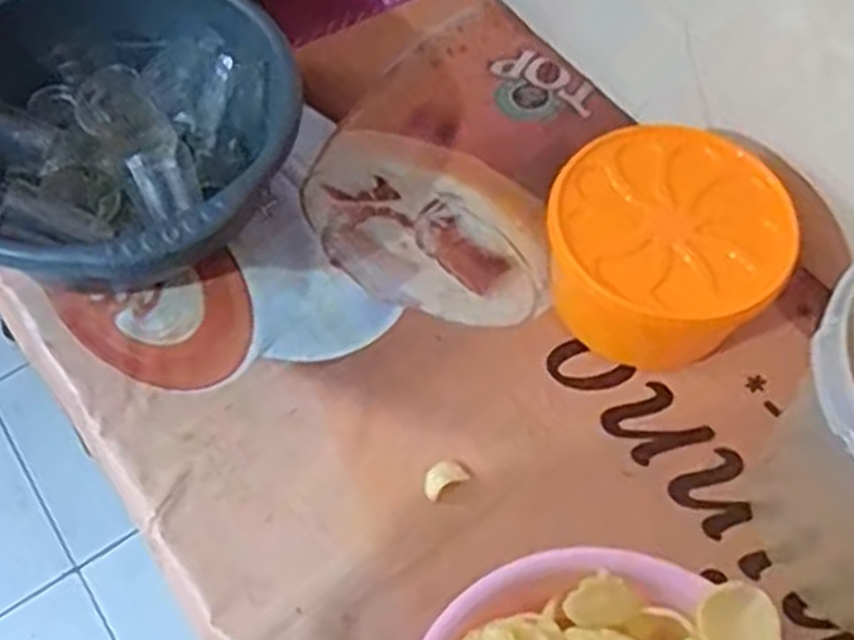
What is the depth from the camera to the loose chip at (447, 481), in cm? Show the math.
Opposite edges: (425, 497), (468, 468)
Physical size across the view ≈ 4.3 cm
Size in the image = √((468 − 425)² + (497 − 468)²) = 52 px
Focal length ≈ 920 px
Depth = focal length × physical size / size in the image = 920 × 4.3 / 52 = 76.1 cm
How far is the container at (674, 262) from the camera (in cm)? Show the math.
Opposite edges: (548, 247), (801, 247)
Physical size across the view ≈ 22.4 cm
Size in the image = 801 − 548 = 253 px
Depth = focal length × physical size / size in the image = 920 × 22.4 / 253 = 81.5 cm
